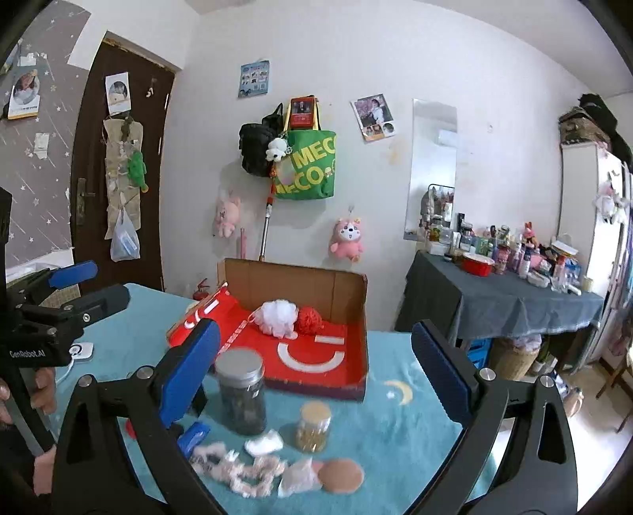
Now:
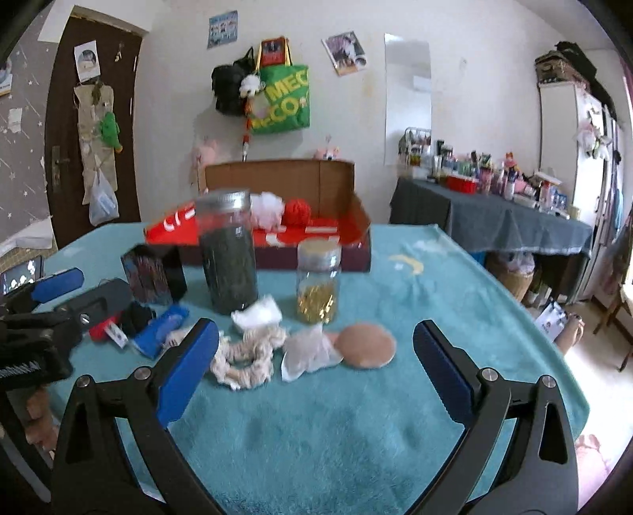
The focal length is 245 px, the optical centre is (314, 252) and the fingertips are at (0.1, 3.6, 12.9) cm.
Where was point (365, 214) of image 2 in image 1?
[366, 355]
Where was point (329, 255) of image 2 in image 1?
[324, 422]
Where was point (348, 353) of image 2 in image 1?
[327, 482]
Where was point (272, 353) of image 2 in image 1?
[273, 478]
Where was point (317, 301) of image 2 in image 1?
[311, 442]
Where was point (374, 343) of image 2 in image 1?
[347, 477]
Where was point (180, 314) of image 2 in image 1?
[203, 430]
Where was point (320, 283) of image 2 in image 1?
[315, 431]
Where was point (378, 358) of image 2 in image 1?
[347, 487]
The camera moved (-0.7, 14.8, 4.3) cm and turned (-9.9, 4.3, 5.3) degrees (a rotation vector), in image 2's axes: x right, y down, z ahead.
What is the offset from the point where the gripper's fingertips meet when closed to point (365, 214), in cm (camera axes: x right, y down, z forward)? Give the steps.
Same point in image 1: (366, 355)
Lens distortion: too large to triangulate
Estimated depth: about 35.2 cm
Right of the camera: about 7.5 cm
Down from the camera: about -5.6 cm
From the fingertips = (right, down, depth) - fingertips = (7.5, -5.6, 35.2) - (0.1, 3.6, 12.9) = (7.4, -9.2, 22.3) cm
If I closed now, would that point be between the fingertips? no
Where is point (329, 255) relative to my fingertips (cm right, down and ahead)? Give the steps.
Same point in image 1: (324, 422)
Lens distortion: too large to triangulate
Estimated depth: about 21.6 cm
Right of the camera = (x - centre x) * depth / focal length = (329 - 314) * 21.6 / 245 = 1.3 cm
Down from the camera = (y - centre y) * depth / focal length = (255 - 252) * 21.6 / 245 = 0.3 cm
From the fingertips = (right, down, depth) - fingertips = (1.3, 0.3, 21.6) - (0.1, 3.6, 12.9) = (1.2, -3.3, 8.7) cm
If I closed now, would that point be between the fingertips? no
